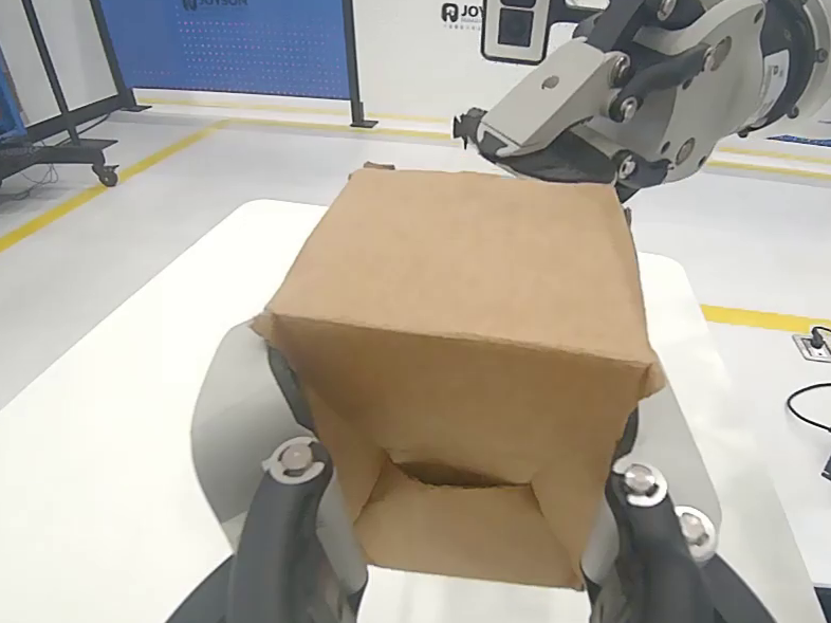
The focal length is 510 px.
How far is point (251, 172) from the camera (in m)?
2.403
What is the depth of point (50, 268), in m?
1.667
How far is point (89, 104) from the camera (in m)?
2.872
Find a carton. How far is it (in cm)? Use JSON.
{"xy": [469, 267], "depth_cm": 11.4}
